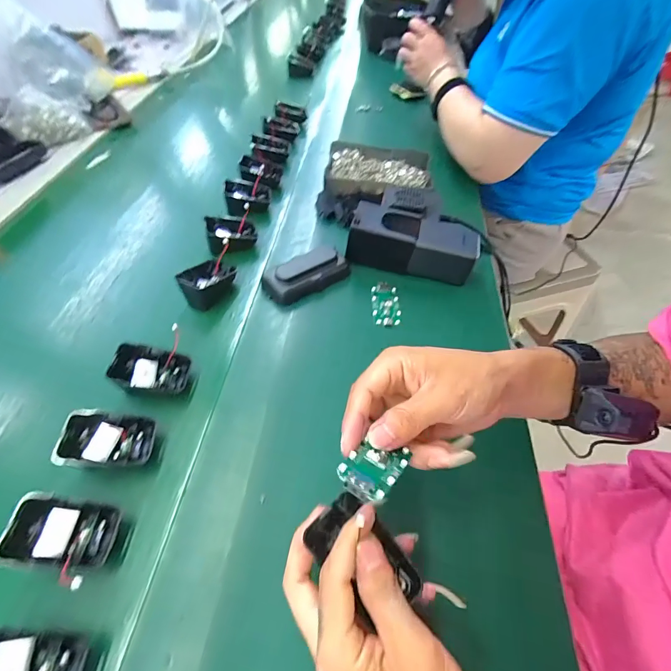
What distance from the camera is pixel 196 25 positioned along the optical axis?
102.9 centimetres

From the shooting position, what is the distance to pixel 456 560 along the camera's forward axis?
1.026ft

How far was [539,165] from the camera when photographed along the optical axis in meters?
0.610

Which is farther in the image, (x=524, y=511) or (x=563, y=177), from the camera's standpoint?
(x=563, y=177)

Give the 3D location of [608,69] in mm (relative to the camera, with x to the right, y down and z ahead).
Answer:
(349, -341, 471)

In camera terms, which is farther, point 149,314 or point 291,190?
point 291,190

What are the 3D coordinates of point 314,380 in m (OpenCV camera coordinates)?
(-0.024, 0.051, 0.419)

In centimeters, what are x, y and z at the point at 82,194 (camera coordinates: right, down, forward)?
(-56.5, -31.6, 79.4)

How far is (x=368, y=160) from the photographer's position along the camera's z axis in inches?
23.31

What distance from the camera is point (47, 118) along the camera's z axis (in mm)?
646

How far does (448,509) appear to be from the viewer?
12.93 inches

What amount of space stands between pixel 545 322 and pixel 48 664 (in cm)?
120.2

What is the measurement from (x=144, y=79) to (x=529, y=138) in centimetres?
87.4

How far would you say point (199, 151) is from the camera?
39.71 inches

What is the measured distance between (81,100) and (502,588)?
37.34 inches

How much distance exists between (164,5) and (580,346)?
1528mm

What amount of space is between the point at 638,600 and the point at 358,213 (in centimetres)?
44.7

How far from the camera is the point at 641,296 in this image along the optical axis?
1608 mm

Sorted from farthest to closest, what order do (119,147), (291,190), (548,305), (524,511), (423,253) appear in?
(548,305)
(119,147)
(291,190)
(423,253)
(524,511)

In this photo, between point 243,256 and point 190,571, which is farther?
point 243,256

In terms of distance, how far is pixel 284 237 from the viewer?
1.673ft

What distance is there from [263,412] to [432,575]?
0.205 metres

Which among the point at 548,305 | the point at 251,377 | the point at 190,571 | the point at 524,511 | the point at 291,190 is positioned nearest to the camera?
the point at 190,571
